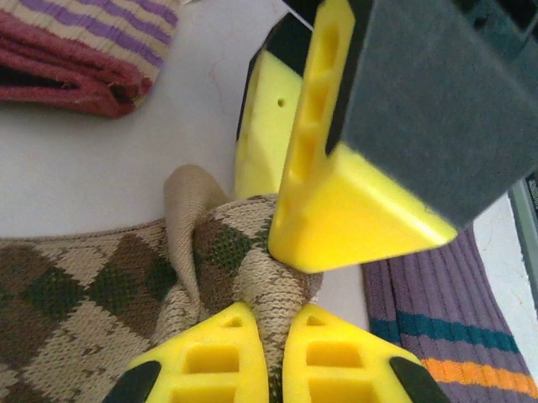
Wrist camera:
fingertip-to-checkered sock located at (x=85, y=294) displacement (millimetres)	54 left; 8 up; 3 forward
